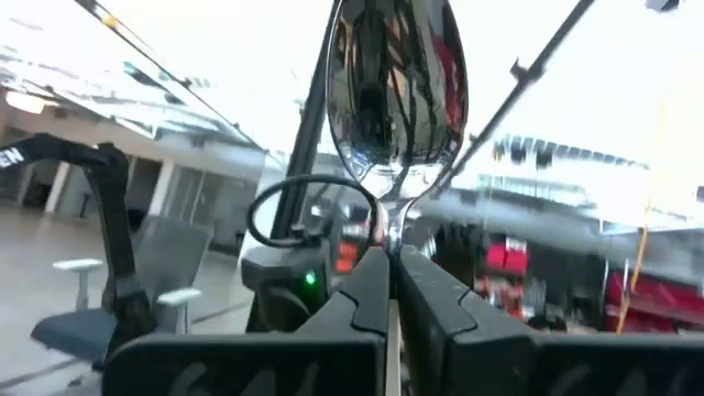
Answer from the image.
> Compare the depth of the point at column 509, row 295 and the point at column 221, row 204; which is closer to the camera?
a. the point at column 221, row 204 b. the point at column 509, row 295
b
> Compare the depth of the point at column 95, row 314 and the point at column 689, row 223; which is closer to the camera?
a. the point at column 689, row 223 b. the point at column 95, row 314
b
> Compare the depth of the point at column 222, row 242 and the point at column 189, row 239; which is closer to the camera?
a. the point at column 222, row 242 b. the point at column 189, row 239
b
> Work out how far the point at column 528, row 190 is from the camera's viewpoint.
a. 9.3 feet b. 20.9 feet c. 13.9 feet
c
> Measure the point at column 221, row 204 to the point at column 689, row 223, straight line.
a. 12.6 feet b. 5.5 feet c. 18.9 feet d. 8.3 feet
c
